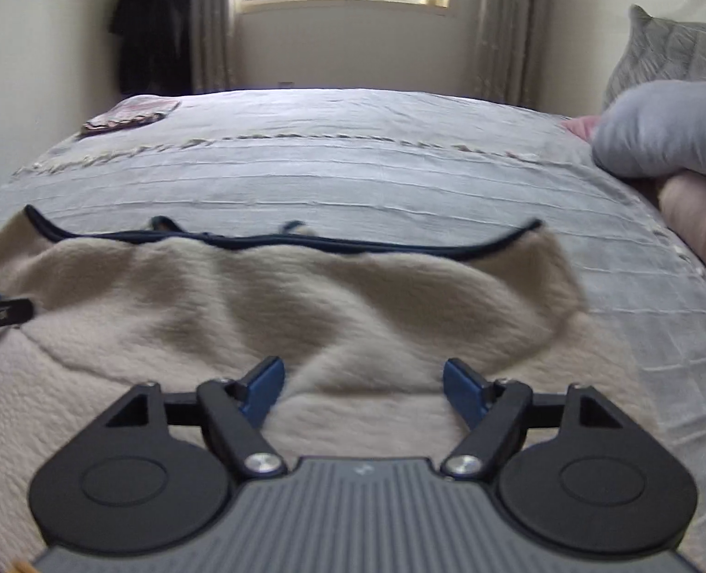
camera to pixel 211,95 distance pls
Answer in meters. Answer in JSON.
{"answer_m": 1.022}

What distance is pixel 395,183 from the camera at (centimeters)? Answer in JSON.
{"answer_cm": 41.5}

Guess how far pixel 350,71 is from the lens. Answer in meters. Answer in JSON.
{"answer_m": 1.844}

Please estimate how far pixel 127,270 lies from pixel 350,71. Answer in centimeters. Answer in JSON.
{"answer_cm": 214.1}

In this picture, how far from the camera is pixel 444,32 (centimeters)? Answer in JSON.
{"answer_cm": 163.4}

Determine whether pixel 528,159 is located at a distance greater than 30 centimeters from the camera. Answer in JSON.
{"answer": true}

